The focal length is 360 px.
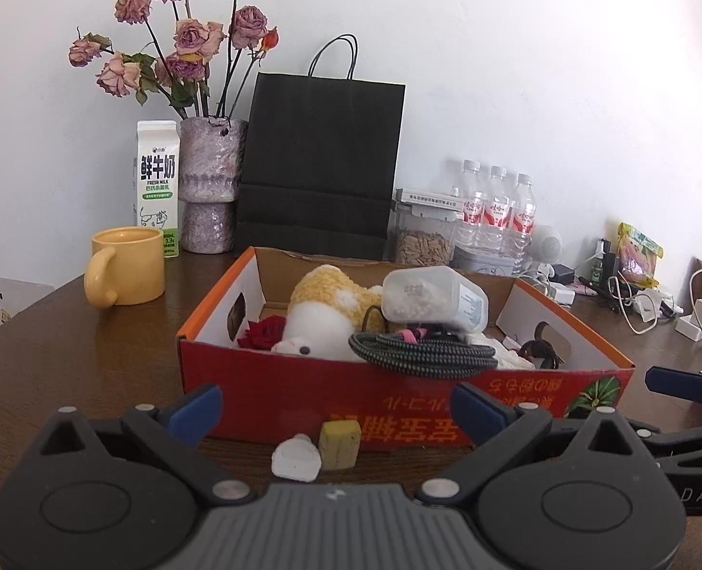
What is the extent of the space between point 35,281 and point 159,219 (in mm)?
581

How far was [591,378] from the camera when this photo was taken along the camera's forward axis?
20.5 cm

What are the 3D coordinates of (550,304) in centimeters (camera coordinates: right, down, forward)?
(21.7, 2.0, 34.6)

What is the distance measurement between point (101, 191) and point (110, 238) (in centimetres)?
39.6

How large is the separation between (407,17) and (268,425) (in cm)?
75.0

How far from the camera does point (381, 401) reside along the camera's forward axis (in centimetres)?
19.5

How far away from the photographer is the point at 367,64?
0.60 metres

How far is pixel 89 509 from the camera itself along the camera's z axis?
0.04 meters

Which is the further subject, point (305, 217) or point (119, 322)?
point (305, 217)

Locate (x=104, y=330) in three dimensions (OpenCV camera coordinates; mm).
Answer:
(-251, 44, 301)

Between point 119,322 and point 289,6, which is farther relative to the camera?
point 289,6

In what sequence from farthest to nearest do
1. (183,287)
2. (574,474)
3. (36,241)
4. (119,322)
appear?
(36,241) → (183,287) → (119,322) → (574,474)

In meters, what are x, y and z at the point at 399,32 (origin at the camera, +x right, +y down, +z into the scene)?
(0.102, -0.505, 0.583)

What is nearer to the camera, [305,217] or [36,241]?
[305,217]

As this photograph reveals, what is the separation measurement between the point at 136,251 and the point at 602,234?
0.96 meters

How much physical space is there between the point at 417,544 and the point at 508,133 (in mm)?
782

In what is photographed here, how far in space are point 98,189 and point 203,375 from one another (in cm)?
72.2

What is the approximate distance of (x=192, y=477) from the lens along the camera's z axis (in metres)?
0.06

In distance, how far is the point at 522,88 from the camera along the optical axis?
2.047ft

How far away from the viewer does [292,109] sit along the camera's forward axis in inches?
21.18

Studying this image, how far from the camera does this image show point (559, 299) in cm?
59.4

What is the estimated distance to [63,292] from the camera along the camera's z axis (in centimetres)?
36.0

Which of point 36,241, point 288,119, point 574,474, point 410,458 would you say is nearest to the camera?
point 574,474
